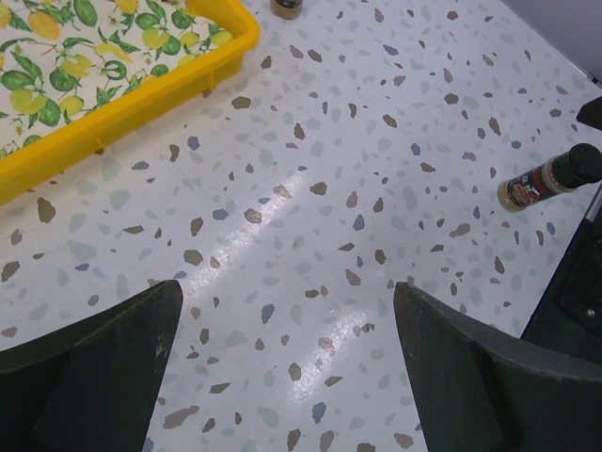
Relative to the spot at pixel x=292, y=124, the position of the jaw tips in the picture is lower.
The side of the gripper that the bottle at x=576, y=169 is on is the right.
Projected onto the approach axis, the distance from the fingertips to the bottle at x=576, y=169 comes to 19.2 cm.
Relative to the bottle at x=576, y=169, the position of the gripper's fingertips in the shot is lower.
